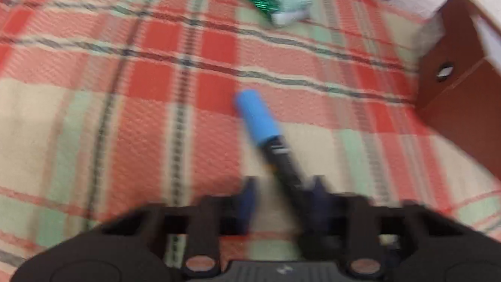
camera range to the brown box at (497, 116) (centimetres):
21.9
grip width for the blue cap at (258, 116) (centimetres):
1.8
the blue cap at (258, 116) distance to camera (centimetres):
17.4
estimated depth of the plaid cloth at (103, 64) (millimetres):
164
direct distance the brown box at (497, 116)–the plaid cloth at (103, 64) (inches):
13.6
